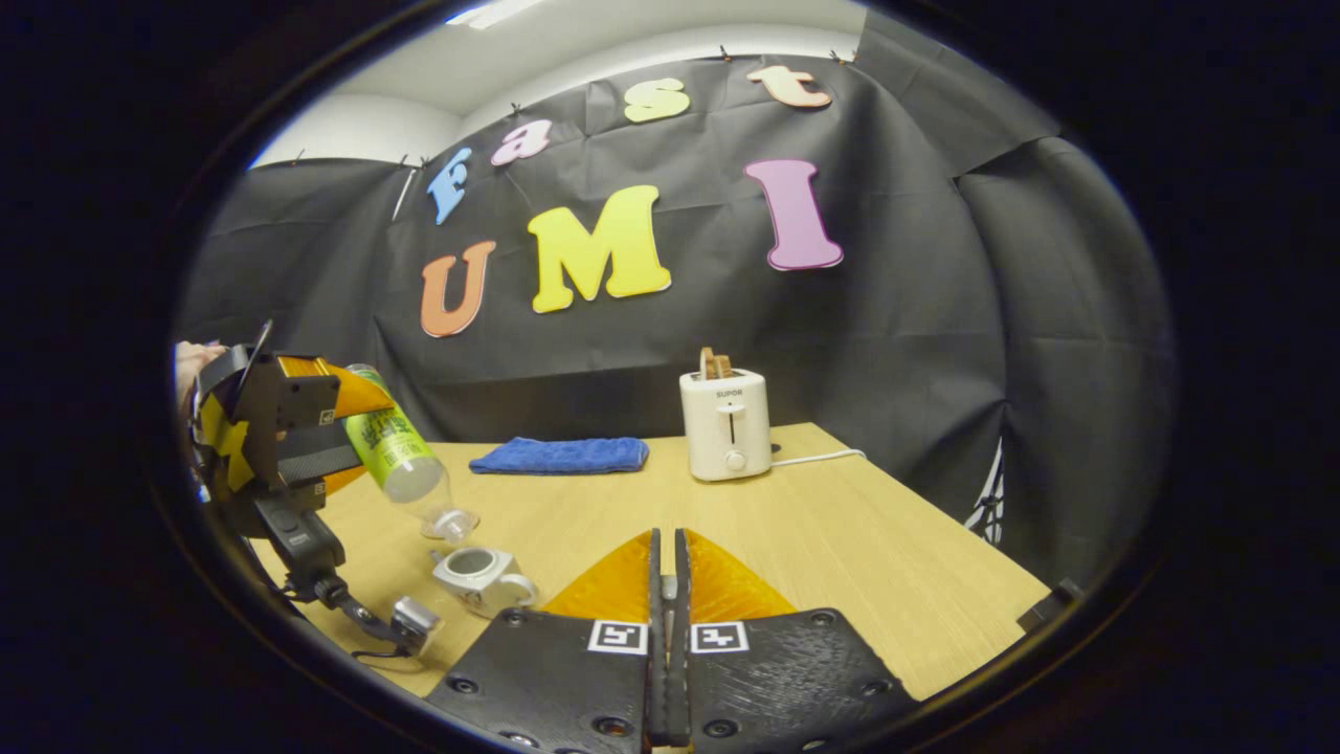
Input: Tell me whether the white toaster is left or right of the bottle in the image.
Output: right
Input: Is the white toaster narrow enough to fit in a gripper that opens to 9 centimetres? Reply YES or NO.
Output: NO
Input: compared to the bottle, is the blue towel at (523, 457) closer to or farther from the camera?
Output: farther
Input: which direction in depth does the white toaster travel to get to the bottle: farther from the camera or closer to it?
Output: closer
